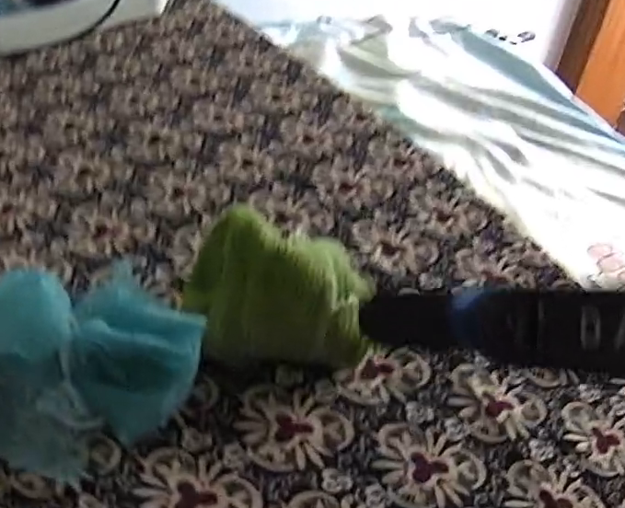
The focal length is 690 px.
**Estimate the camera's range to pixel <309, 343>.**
Around 27.1 centimetres

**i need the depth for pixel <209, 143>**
Around 39.8 centimetres

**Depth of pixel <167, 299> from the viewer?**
Around 30.3 centimetres

